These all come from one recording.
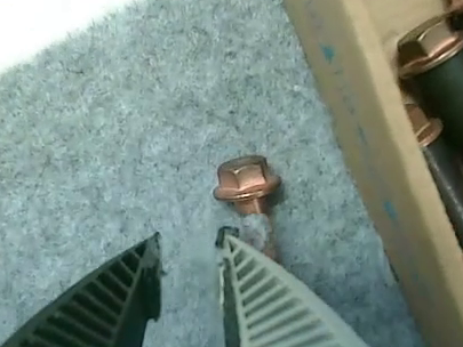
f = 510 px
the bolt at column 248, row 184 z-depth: 6.4 inches
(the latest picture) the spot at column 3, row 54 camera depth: 6.5 inches
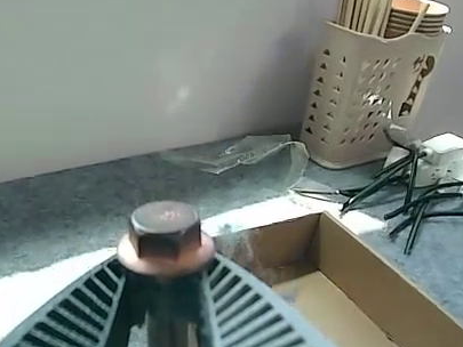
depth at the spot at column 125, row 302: 4.4 inches
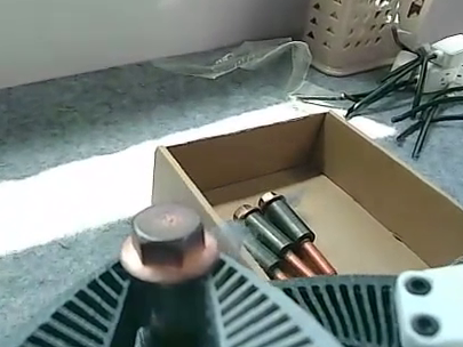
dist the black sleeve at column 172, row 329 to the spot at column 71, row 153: 11.6 inches
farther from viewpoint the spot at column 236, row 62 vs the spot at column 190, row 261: the spot at column 236, row 62
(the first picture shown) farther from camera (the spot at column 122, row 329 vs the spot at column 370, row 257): the spot at column 370, row 257
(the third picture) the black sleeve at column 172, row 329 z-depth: 4.5 inches
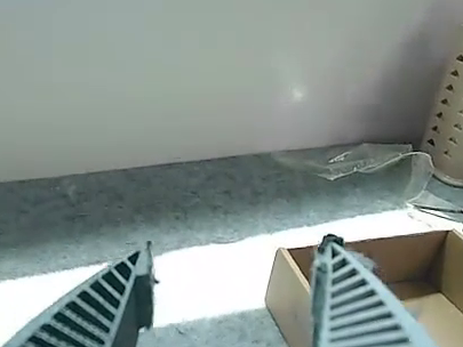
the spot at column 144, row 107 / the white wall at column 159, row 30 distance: 2.9 inches
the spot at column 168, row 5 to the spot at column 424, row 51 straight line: 12.7 inches
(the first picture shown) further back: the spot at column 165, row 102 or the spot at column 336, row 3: the spot at column 165, row 102
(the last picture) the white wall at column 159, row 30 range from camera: 18.1 inches
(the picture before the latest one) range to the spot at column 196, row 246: 4.2 inches
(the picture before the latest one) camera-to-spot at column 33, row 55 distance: 18.0 inches
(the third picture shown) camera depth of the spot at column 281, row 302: 3.9 inches
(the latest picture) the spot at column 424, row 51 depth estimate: 24.4 inches
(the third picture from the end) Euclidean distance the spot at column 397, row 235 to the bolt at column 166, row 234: 17.7 inches
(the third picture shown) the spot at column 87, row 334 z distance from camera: 3.8 inches
